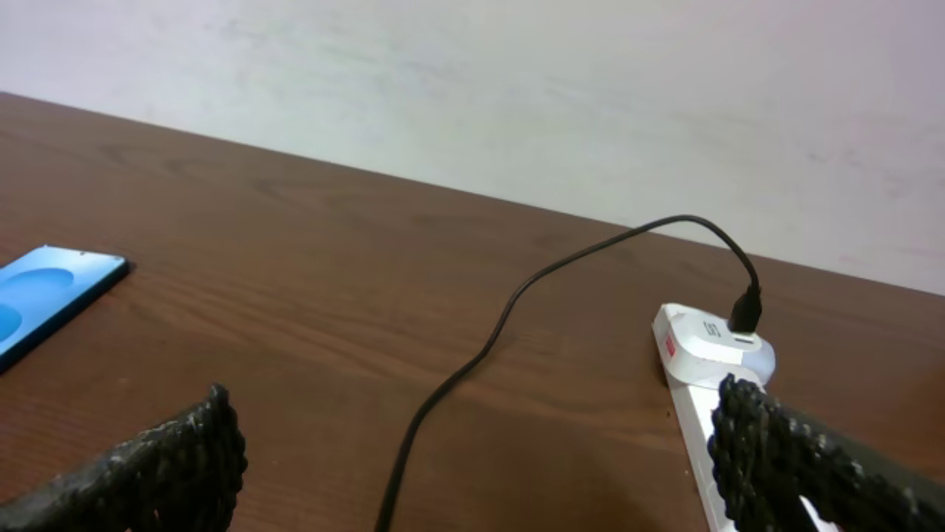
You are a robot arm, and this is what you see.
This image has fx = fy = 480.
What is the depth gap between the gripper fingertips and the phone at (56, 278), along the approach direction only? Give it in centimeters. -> 24.1
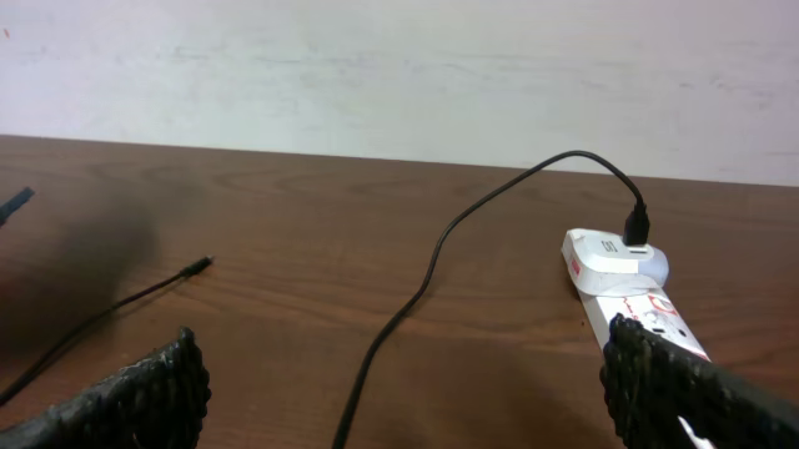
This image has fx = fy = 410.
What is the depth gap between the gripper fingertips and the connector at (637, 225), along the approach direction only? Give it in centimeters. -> 21.9
